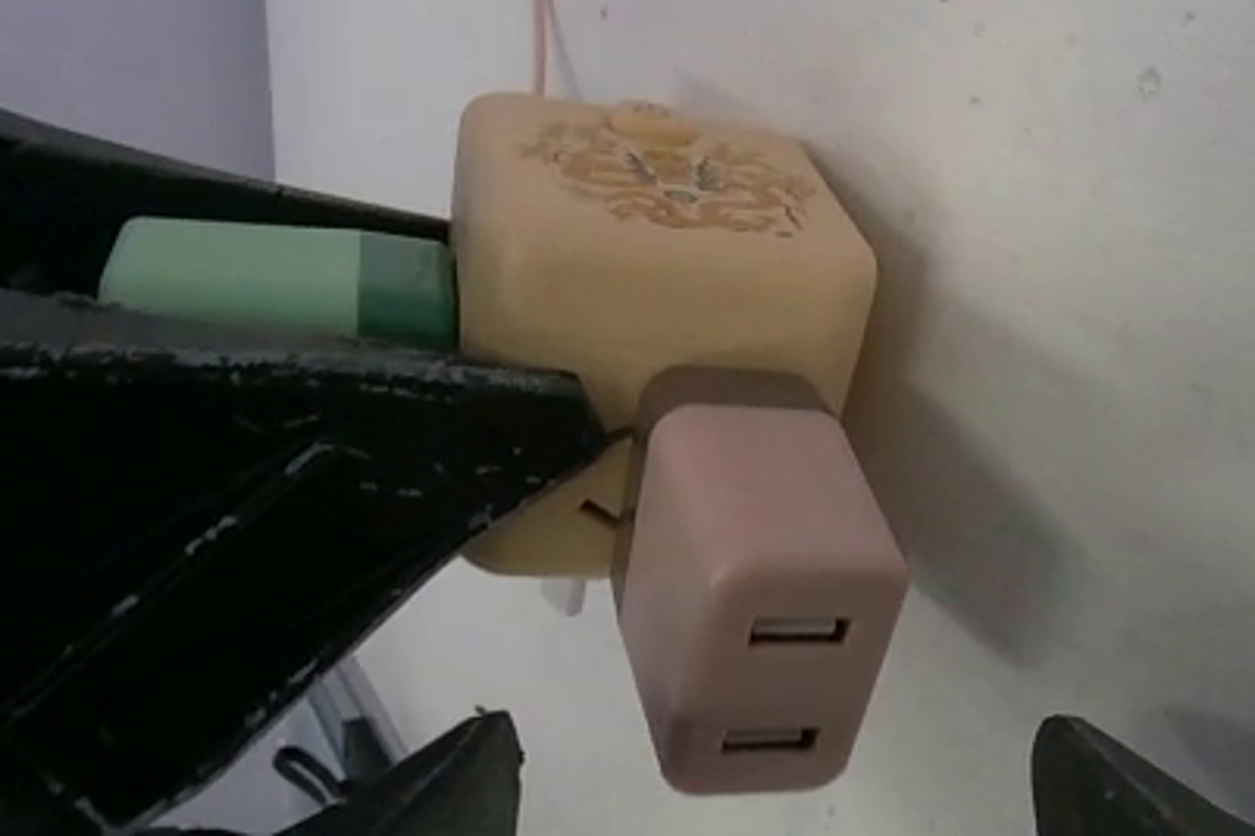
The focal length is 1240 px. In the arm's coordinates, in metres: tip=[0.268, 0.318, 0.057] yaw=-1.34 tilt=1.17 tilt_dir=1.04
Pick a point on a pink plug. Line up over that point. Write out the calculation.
Pink plug: pixel (758, 596)
Where the gripper would land: (779, 746)
Gap right in the image ≈ 0.006 m
Gap up in the image ≈ 0.020 m
Image right, in the arm's axes = (cos(yaw), sin(yaw)) = (cos(-1.34), sin(-1.34)) = (0.229, -0.973)
Image up, in the arm's axes = (-sin(yaw), cos(yaw)) = (0.973, 0.229)
Move = gap right × image right + gap up × image up = 0.006 × (0.229, -0.973) + 0.020 × (0.973, 0.229) = (0.021, -0.001) m
New position = tip + move = (0.268, 0.318) + (0.021, -0.001) = (0.289, 0.317) m
Length of the move = √(0.021² + (-0.001)²) = 0.021 m
Lined up before the move (within 0.02 m)? 0.021 ≥ 0.02, so no
